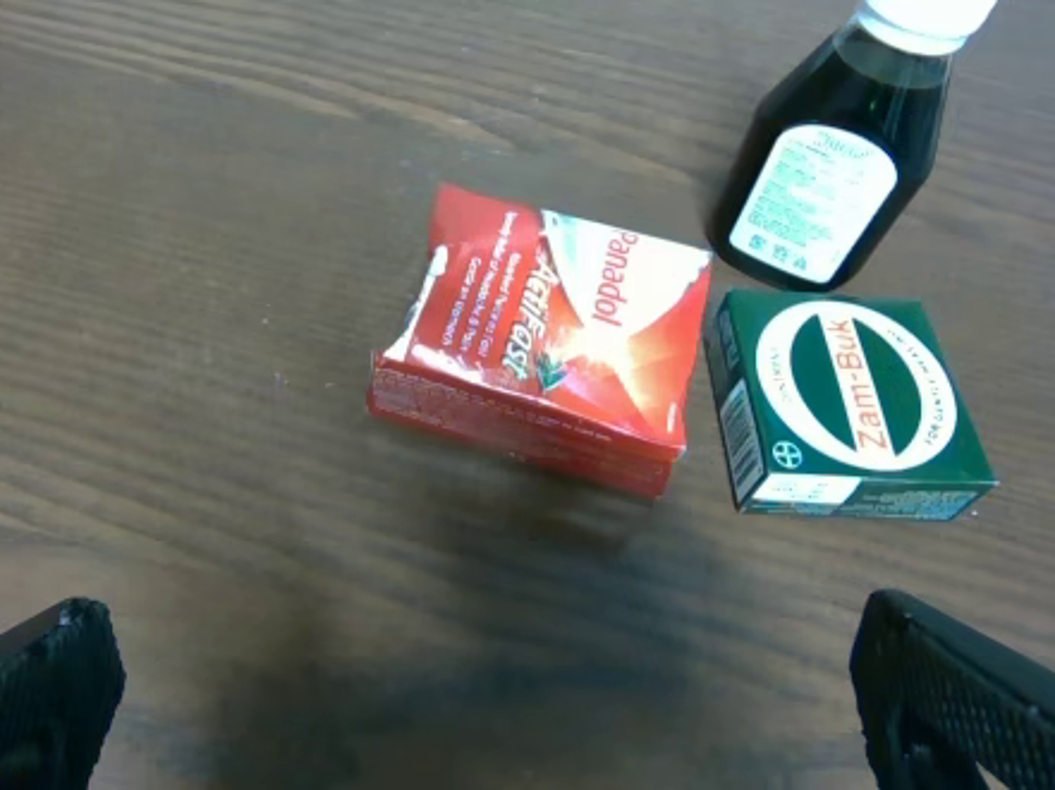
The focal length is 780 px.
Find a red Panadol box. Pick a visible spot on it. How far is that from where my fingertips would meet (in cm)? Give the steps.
Where the fingertips would meet: pixel (459, 635), depth ≈ 9.5 cm
Red Panadol box: pixel (539, 360), depth ≈ 20.6 cm
Ahead = object depth - fingertip depth = 20.6 - 9.5 = 11.1 cm
Right of the fingertips ≈ 2.0 cm
Down from the fingertips ≈ -3.4 cm
Distance = √(ahead² + right² + down²) = √(11.1² + 2.0² + (-3.4)²) = 11.8 cm
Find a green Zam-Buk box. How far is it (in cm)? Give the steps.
Location: (848, 422)
Opposite edges: (718, 399), (964, 410)
Span in pixels = √((964 - 718)² + (410 - 399)²) = 246 px
Real span ≈ 6.6 cm
Distance = focal length × real span / span in pixels = 780 × 6.6 / 246 = 20.9 cm
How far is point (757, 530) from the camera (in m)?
0.217
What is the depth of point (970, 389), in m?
0.250
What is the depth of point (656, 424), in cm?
20.2
